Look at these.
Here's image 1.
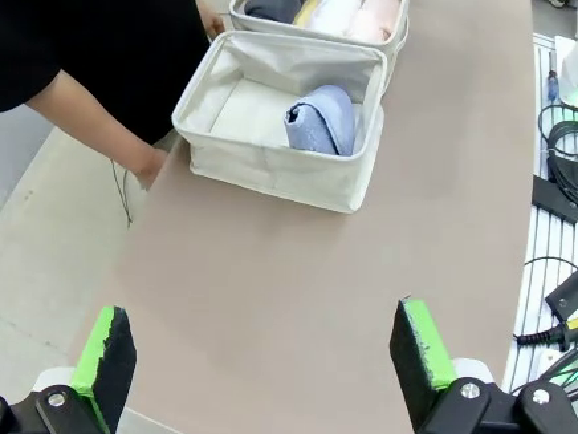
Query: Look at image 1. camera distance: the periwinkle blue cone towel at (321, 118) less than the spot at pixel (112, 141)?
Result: Yes
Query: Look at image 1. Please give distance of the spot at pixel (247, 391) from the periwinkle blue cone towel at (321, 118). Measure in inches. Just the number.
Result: 14.4
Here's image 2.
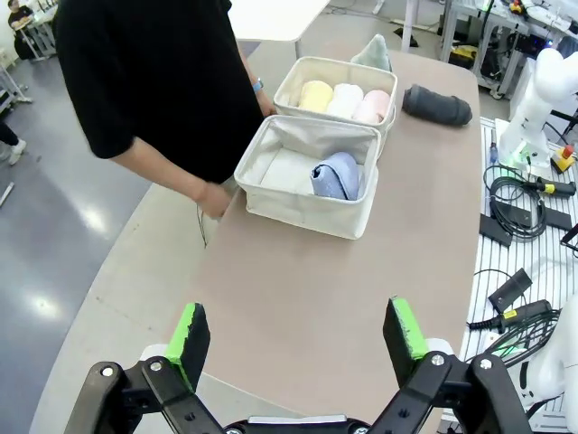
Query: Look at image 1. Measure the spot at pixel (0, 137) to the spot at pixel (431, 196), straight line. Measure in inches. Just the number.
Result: 77.8
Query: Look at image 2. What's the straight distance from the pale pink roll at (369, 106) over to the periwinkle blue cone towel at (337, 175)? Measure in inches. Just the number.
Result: 12.0
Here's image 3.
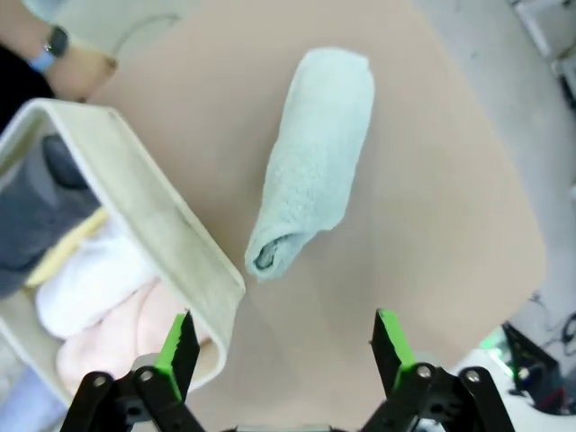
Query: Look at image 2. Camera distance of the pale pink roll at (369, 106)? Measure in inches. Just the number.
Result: 31.3
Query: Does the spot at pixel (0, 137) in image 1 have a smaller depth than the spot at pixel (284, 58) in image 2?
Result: Yes
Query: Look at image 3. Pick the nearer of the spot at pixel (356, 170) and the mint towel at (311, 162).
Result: mint towel at (311, 162)
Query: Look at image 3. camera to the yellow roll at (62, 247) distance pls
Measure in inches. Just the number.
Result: 11.1
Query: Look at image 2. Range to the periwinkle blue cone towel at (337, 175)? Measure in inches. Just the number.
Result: 23.7
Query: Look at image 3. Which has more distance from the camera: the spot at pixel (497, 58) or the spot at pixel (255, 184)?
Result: spot at pixel (497, 58)
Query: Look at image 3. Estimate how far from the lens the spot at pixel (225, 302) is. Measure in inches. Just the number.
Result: 11.4
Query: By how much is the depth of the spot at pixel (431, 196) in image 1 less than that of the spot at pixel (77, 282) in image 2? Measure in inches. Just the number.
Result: 38.4
